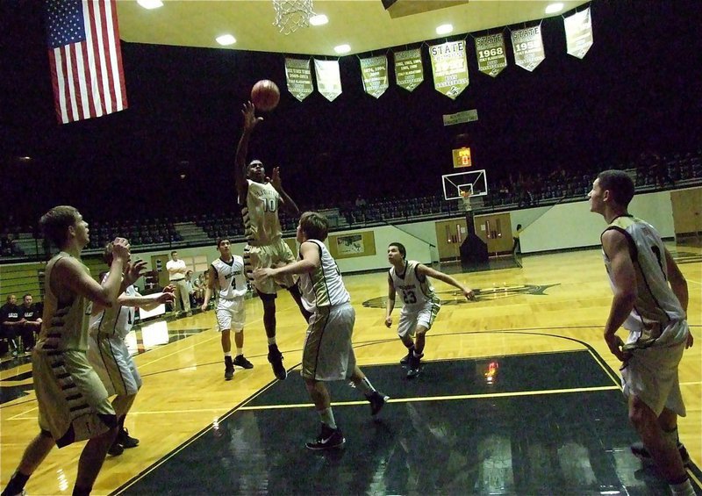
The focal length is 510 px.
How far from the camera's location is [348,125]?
71.5 ft

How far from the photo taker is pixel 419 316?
571 cm

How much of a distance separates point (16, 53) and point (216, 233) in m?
11.3

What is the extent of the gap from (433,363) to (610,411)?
7.62 ft

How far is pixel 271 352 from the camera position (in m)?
4.70

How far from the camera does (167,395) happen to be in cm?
597

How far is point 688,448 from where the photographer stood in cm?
319

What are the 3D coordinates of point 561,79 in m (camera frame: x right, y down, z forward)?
(8.19, -6.57, 20.02)

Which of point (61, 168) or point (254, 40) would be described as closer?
point (254, 40)

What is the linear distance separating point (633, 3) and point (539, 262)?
8.61 m

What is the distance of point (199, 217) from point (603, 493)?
861 inches

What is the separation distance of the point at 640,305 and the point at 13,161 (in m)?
18.7

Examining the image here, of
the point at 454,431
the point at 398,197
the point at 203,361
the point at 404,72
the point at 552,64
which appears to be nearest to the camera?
the point at 454,431

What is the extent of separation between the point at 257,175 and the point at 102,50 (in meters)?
3.97

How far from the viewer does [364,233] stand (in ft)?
72.6

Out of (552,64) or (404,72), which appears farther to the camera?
(552,64)

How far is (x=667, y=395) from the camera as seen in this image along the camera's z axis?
97.2 inches

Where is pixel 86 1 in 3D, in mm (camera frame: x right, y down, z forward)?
(-3679, -3428, 7141)

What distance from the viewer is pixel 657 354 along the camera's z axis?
2457 millimetres

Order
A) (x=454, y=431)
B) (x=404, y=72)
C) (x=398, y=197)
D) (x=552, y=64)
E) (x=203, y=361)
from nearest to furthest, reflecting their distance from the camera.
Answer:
(x=454, y=431)
(x=203, y=361)
(x=404, y=72)
(x=552, y=64)
(x=398, y=197)

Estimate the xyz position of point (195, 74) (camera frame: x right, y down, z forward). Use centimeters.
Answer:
(-492, -549, 1622)

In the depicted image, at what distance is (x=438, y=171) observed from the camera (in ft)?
75.4

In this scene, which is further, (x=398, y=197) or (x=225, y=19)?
(x=398, y=197)
